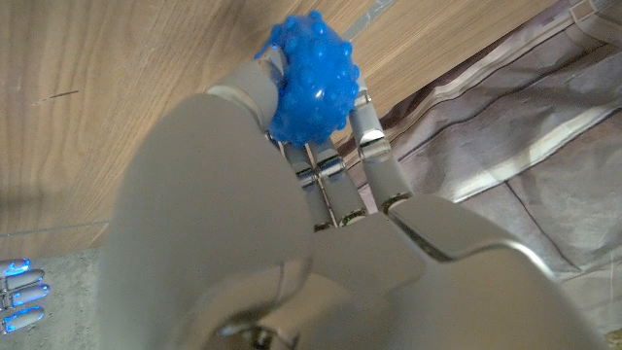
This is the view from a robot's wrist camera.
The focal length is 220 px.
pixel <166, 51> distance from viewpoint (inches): 7.3
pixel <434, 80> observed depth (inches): 17.1
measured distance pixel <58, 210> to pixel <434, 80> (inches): 27.8
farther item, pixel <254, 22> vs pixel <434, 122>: pixel <434, 122>
